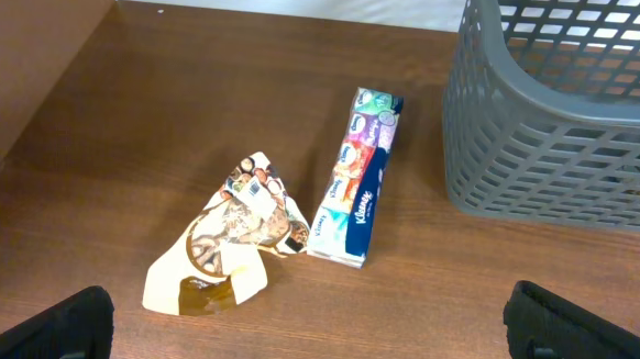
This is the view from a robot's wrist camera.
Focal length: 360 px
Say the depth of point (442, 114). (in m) Roughly 0.591m.
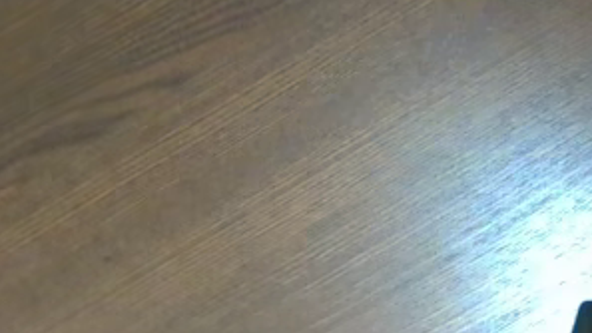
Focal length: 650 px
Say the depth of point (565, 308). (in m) Roughly 0.368m.
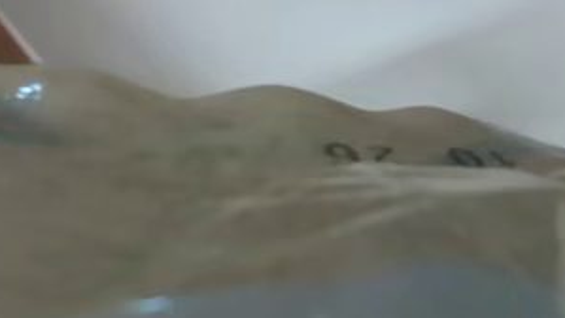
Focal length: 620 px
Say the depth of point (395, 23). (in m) Roughly 0.500m.
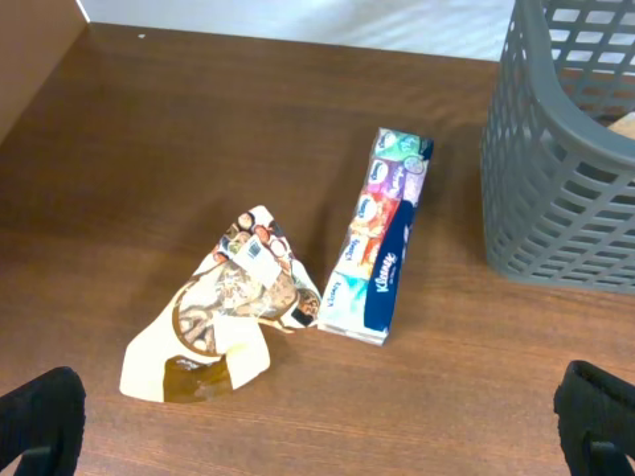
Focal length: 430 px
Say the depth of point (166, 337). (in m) Roughly 0.423m.
